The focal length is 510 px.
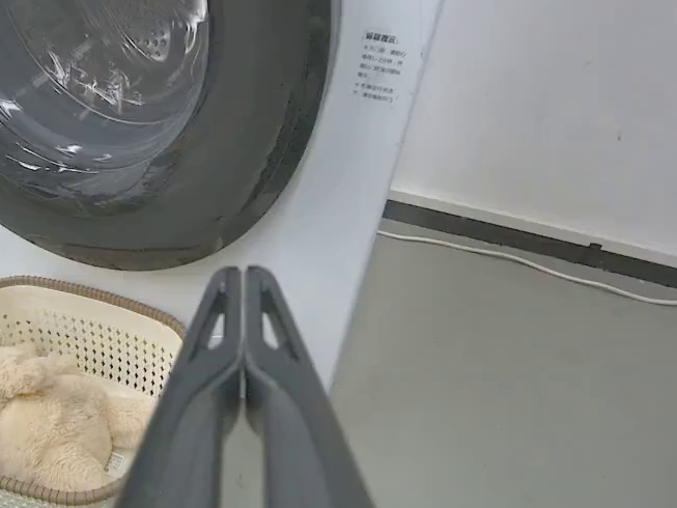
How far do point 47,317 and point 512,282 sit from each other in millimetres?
787

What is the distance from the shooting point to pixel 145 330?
586 mm

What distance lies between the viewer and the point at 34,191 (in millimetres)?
466

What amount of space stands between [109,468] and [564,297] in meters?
0.805

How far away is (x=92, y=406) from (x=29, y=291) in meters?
0.175

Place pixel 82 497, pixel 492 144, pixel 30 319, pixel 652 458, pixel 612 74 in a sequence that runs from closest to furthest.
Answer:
pixel 82 497
pixel 30 319
pixel 652 458
pixel 612 74
pixel 492 144

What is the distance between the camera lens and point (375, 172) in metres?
0.422

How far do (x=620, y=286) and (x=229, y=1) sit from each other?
92.8 cm

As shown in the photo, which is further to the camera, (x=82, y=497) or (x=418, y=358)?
(x=418, y=358)

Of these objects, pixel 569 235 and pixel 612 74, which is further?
pixel 569 235

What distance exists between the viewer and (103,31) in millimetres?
443

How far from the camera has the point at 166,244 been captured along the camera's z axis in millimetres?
456

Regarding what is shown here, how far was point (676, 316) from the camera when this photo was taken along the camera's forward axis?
3.252ft

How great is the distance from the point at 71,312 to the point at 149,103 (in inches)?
11.64

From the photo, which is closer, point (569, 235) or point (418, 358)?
point (418, 358)

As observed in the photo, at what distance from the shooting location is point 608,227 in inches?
39.87

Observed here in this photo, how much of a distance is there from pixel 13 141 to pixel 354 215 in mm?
354

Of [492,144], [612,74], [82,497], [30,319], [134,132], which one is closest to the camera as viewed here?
[82,497]

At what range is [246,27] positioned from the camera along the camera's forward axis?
34.4 cm

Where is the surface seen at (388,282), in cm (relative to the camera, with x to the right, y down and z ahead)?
(8.4, 5.0, 94.3)

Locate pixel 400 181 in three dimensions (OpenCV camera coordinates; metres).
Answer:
(0.116, -0.141, 1.038)

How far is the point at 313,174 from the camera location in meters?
0.435

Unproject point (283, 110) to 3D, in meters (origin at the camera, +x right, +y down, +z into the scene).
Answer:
(-0.039, -0.102, 0.361)
